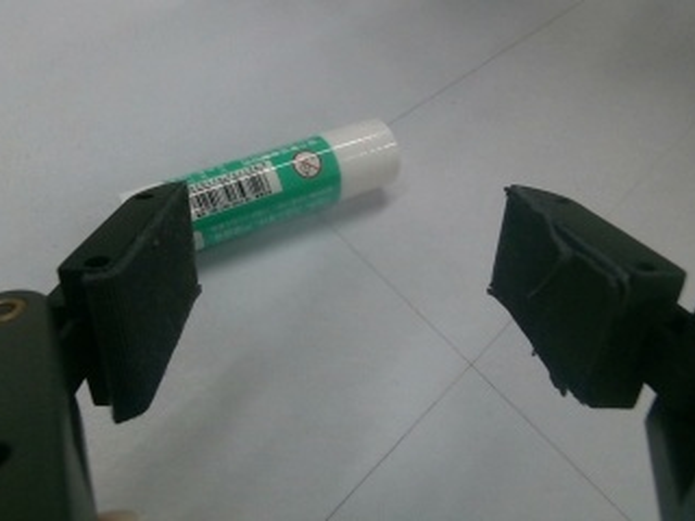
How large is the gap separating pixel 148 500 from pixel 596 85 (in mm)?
267

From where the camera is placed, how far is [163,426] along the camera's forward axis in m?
0.13

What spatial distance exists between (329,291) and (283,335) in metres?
0.02

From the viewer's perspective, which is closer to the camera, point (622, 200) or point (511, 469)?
point (511, 469)

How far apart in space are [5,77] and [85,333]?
0.553ft

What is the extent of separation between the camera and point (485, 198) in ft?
0.64

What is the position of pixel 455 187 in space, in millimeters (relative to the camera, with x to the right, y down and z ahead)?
(43, -30, 196)

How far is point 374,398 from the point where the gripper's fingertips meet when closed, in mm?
63

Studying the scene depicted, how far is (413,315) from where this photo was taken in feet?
0.54

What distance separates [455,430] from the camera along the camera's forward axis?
14.7 centimetres

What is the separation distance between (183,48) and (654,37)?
26.1 centimetres

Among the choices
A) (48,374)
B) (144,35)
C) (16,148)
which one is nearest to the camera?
(48,374)

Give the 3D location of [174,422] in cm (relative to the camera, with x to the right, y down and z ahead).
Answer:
(-5.0, 4.7, 13.3)

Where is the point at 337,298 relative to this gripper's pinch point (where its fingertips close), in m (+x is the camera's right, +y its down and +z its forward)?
(-0.001, 0.018, 0.054)

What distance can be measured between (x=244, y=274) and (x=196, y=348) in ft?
0.10

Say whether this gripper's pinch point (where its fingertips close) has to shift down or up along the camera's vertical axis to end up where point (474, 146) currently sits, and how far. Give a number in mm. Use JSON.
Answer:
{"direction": "up", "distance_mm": 45}

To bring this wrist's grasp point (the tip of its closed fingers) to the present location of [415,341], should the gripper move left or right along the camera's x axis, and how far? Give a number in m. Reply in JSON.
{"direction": "right", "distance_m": 0.025}

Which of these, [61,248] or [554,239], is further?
[61,248]

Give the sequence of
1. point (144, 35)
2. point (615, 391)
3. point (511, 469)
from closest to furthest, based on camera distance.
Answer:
point (615, 391), point (511, 469), point (144, 35)

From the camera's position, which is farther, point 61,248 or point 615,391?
point 61,248

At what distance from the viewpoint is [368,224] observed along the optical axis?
0.18 metres

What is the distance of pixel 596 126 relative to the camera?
231 mm

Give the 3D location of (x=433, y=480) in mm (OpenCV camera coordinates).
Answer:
(25, 64, 139)

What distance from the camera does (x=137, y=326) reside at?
0.259 ft

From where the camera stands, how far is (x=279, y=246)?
0.550ft

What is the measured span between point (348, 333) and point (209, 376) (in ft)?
0.15

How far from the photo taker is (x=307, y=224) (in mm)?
174
